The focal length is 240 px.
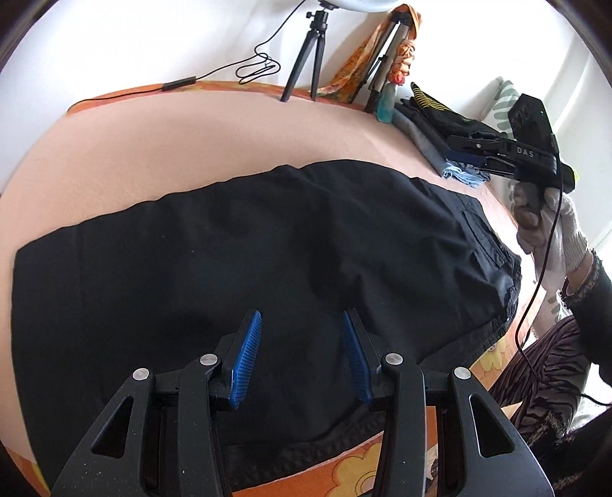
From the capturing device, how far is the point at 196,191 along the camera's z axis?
181 millimetres

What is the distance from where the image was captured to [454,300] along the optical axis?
7.90 inches

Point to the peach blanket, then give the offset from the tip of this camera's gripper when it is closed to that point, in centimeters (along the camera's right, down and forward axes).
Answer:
[191,145], offset (-12.6, -15.7, 9.2)

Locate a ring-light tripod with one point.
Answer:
[306,53]

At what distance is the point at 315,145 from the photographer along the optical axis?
293 mm

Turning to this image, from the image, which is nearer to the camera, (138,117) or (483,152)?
(483,152)

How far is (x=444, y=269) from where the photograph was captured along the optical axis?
218 millimetres

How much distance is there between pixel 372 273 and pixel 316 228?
0.194 feet

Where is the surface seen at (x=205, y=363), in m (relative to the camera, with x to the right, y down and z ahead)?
(-0.034, 0.038, 0.071)

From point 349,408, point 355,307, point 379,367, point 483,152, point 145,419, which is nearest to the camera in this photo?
point 145,419

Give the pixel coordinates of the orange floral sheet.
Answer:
(363, 466)

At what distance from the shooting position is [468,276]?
22.6 cm

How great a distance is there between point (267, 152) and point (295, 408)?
0.821 feet

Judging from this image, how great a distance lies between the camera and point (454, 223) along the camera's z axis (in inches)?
10.47

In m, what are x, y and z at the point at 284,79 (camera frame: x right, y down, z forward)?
(-0.041, -0.392, 0.419)

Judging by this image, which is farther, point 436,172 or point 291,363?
point 436,172

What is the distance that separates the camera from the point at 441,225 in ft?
0.850

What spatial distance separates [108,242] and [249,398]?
0.146m

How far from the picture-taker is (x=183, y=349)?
0.112m

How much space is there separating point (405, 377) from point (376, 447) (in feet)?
0.352
